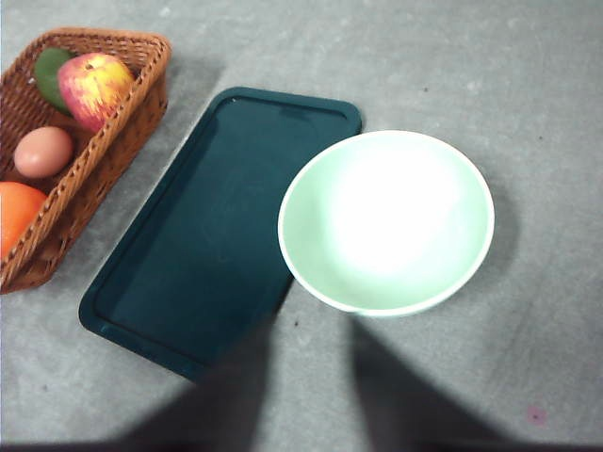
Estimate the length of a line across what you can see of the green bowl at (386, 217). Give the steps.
Actual size ≈ 13.6 cm
Edges: (278, 223), (494, 223)
Apparent size = 494 - 278 = 216 px
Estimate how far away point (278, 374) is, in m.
0.30
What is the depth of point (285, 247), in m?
0.28
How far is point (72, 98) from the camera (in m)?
0.40
